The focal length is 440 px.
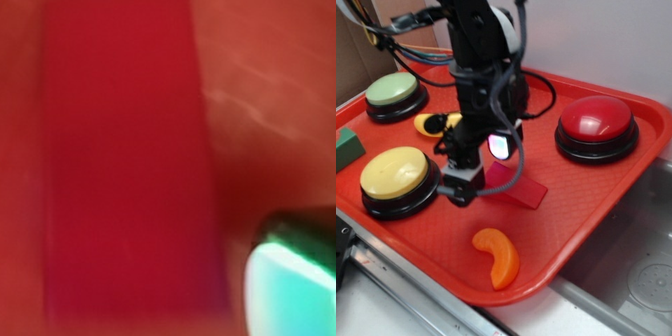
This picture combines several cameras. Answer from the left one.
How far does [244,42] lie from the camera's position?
0.290ft

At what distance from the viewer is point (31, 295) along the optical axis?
8.8 cm

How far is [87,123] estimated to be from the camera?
0.262 ft

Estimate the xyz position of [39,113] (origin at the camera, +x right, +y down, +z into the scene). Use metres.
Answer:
(-0.026, -0.011, 0.085)

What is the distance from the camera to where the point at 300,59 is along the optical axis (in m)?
0.090

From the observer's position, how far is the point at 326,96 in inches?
3.58

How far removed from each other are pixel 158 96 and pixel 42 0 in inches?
1.23

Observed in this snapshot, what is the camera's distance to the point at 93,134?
0.080 m

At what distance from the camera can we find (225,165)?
9.0 centimetres

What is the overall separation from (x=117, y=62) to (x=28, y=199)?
0.108 ft

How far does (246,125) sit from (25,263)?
0.052m

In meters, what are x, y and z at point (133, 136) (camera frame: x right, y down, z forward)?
(-0.006, -0.006, 0.081)

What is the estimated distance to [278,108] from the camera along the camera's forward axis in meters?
0.090

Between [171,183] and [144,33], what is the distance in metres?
0.029

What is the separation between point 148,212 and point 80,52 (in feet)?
0.106

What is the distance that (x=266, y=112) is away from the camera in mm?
90

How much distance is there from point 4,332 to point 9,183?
0.031m

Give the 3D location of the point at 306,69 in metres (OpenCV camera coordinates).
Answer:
(0.028, -0.019, 0.090)
